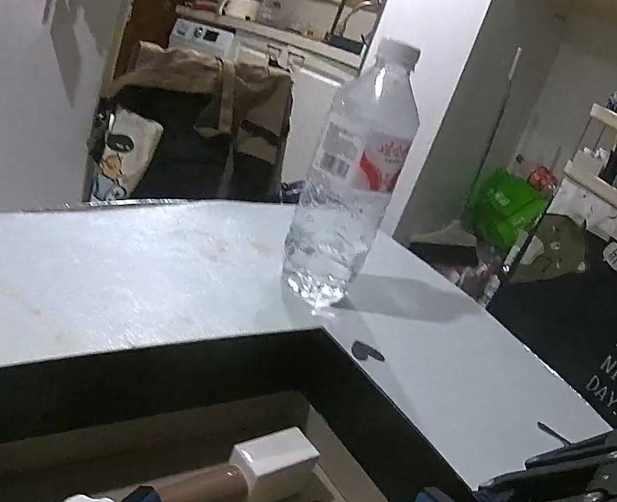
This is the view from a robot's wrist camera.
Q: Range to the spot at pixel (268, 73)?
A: About 113.9cm
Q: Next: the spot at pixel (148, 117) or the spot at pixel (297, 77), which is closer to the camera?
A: The spot at pixel (148, 117)
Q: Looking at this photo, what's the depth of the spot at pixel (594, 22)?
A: About 161.2cm
